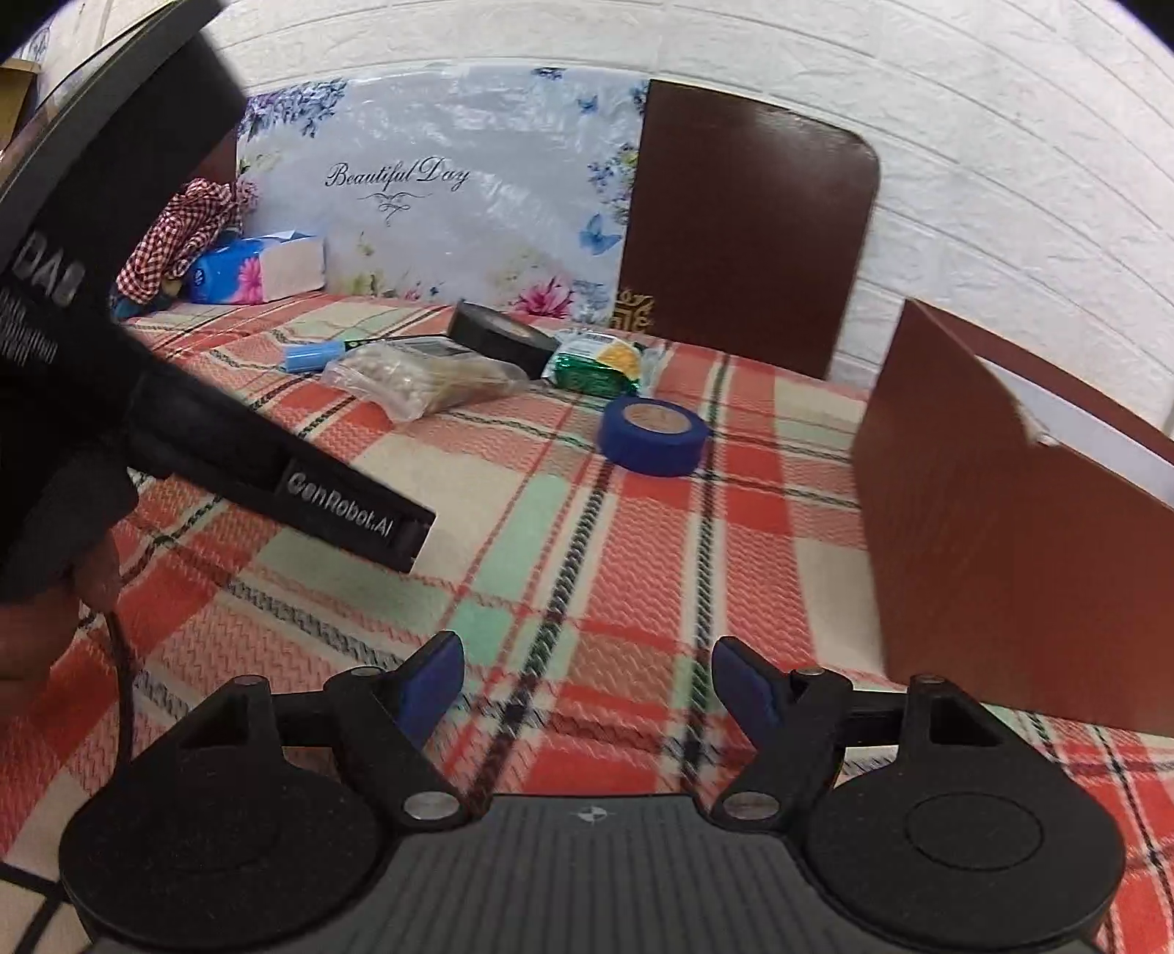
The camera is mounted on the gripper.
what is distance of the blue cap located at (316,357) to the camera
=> In this image, the depth of the blue cap located at (316,357) is roughly 29.8 centimetres.
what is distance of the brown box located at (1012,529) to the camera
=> In this image, the depth of the brown box located at (1012,529) is roughly 13.1 centimetres.
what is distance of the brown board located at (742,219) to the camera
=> In this image, the depth of the brown board located at (742,219) is roughly 40.3 centimetres.
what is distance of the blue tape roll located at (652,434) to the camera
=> In this image, the depth of the blue tape roll located at (652,434) is roughly 26.2 centimetres.
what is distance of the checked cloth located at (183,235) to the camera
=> In this image, the depth of the checked cloth located at (183,235) is roughly 38.5 centimetres.
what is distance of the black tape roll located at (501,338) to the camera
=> In this image, the depth of the black tape roll located at (501,338) is roughly 31.0 centimetres.
